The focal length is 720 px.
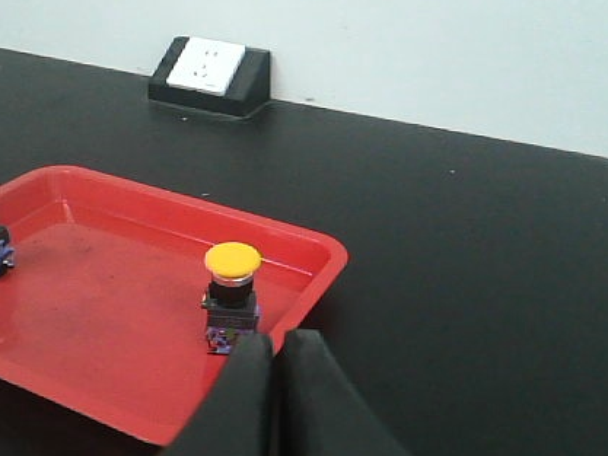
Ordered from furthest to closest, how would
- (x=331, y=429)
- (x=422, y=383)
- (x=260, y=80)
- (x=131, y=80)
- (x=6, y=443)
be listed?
(x=131, y=80), (x=260, y=80), (x=422, y=383), (x=6, y=443), (x=331, y=429)

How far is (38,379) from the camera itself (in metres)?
0.44

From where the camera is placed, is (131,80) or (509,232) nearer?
(509,232)

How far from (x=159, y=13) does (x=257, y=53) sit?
0.540 feet

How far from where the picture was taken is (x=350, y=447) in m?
0.08

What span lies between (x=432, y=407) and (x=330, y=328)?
103 mm

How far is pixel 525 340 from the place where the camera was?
0.56m

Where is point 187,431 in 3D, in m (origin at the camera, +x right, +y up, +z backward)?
(-0.014, -0.024, -0.086)

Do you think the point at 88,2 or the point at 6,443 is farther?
the point at 88,2

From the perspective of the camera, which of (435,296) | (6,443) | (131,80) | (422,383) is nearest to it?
(6,443)

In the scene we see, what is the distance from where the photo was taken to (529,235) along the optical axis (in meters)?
0.71

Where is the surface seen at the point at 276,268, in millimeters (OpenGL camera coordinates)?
(-24, -35, -622)

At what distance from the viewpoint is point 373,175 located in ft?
2.64

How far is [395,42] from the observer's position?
912mm

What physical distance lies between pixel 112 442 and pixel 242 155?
45.0 cm

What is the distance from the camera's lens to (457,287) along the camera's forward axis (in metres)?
0.62

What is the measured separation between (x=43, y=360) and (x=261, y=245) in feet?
0.69

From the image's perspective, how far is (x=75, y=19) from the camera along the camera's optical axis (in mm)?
1073

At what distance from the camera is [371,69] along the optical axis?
3.084 ft

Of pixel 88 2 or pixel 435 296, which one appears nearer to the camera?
pixel 435 296

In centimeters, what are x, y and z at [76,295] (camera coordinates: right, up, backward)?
(-18.0, -5.3, -56.8)

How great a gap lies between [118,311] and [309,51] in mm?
527

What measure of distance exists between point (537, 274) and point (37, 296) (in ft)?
1.38
